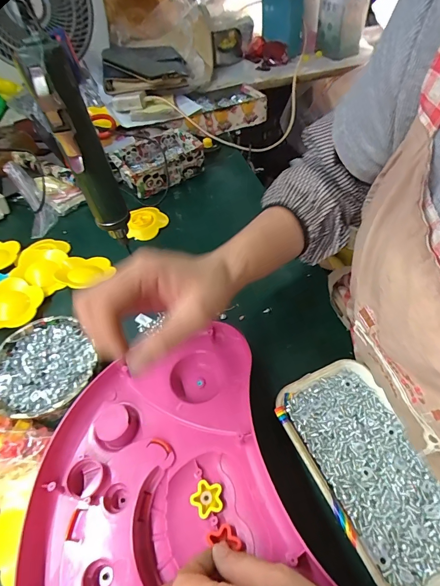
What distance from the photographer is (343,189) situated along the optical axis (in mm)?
337

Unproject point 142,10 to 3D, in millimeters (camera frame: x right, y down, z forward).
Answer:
(-259, -943, 1108)

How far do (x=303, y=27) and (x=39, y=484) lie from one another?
1076 mm

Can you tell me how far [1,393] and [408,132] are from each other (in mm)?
422

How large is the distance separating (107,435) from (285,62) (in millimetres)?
935

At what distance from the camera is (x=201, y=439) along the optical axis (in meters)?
0.300

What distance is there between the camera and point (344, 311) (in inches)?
15.86

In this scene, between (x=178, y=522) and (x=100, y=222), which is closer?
(x=178, y=522)

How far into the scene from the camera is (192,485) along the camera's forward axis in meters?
0.286

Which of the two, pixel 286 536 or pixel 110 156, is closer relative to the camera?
pixel 286 536

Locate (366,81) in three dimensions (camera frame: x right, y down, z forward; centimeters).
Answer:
(11.6, -16.7, 26.3)

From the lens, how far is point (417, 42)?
0.184m

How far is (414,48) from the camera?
18.7 cm

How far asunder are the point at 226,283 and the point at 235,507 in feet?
0.616

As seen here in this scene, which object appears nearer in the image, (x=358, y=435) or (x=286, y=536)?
(x=286, y=536)

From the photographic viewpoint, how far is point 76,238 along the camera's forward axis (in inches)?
21.49

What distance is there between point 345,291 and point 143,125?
50.0 cm

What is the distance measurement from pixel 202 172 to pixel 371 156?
408mm

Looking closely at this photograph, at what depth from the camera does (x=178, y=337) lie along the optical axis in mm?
239

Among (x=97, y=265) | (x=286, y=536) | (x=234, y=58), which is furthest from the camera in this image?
(x=234, y=58)

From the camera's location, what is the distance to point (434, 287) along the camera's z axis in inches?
6.82

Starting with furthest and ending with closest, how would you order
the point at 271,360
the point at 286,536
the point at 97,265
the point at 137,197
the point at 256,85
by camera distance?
the point at 256,85
the point at 137,197
the point at 97,265
the point at 271,360
the point at 286,536

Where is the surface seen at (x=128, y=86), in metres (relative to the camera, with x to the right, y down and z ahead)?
(-0.189, -0.426, 0.687)
